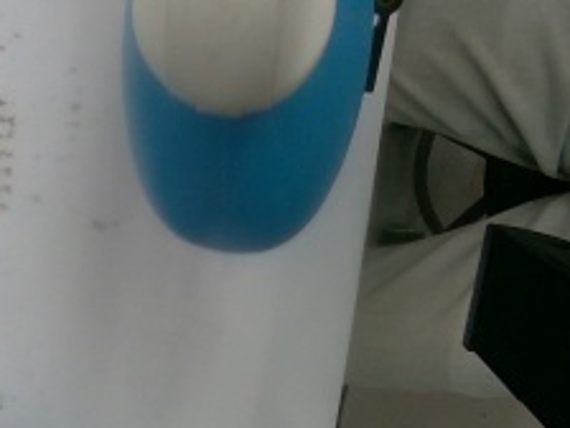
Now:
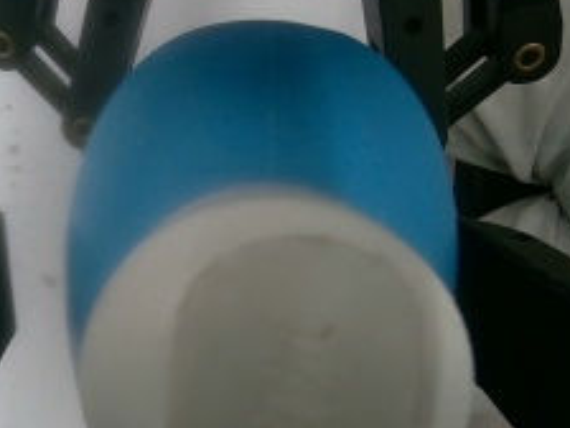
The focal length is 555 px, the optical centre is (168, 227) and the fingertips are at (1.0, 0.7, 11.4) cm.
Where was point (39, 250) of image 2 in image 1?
[90, 195]
